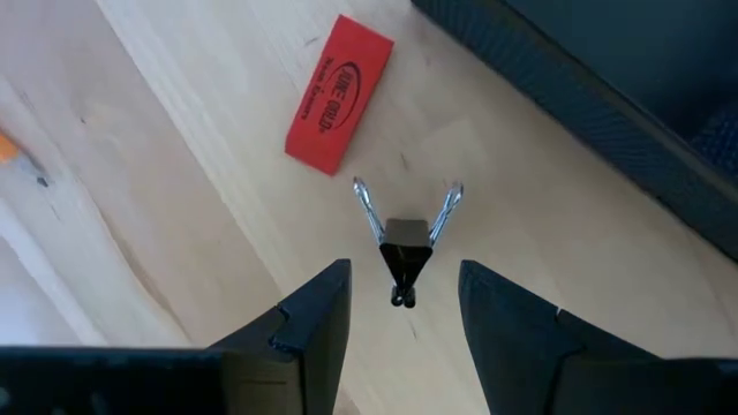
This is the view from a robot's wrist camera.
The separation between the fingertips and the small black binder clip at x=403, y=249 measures 8 mm.
